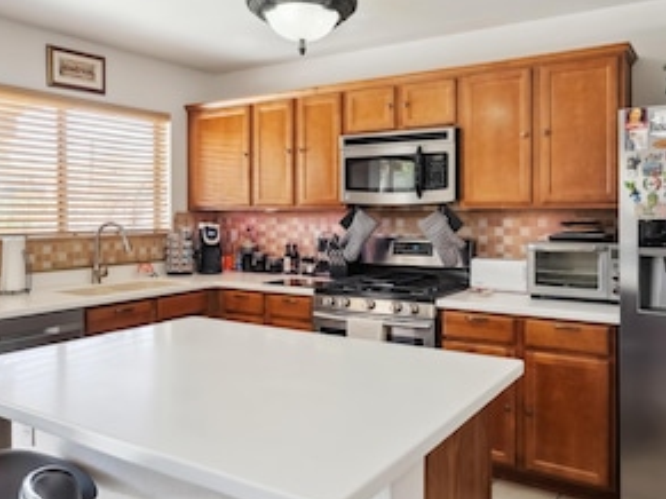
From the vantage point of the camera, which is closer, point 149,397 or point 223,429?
point 223,429

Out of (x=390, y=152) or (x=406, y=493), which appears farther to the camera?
(x=390, y=152)

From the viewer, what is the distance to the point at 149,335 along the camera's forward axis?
2.22 meters

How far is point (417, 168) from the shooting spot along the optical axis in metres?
3.66

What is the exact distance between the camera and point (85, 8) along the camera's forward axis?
11.1 feet

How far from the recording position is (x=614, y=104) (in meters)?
3.06

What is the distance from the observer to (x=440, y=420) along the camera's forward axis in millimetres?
1266

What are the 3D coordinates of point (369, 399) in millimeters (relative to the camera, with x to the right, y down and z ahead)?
(87, 351, 1421)

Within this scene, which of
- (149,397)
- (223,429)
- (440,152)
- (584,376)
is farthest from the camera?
(440,152)

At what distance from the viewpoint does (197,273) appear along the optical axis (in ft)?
15.4

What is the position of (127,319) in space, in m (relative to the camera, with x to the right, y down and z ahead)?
(-1.24, 0.42, 3.63)

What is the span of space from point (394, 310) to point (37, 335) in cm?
191

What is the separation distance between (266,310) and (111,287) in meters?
1.05

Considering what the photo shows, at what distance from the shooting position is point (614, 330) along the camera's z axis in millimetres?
2806

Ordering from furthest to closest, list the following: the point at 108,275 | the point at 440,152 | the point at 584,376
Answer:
the point at 108,275, the point at 440,152, the point at 584,376

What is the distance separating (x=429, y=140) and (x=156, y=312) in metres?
2.02

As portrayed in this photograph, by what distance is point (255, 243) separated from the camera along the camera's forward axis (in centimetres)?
490

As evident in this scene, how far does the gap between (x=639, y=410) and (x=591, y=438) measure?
0.32 metres

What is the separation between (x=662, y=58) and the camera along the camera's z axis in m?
3.25

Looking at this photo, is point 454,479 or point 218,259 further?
point 218,259

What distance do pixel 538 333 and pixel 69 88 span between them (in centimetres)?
329

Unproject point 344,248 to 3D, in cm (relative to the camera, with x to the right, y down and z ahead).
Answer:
(8, -1, 417)

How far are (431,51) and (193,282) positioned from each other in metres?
2.29
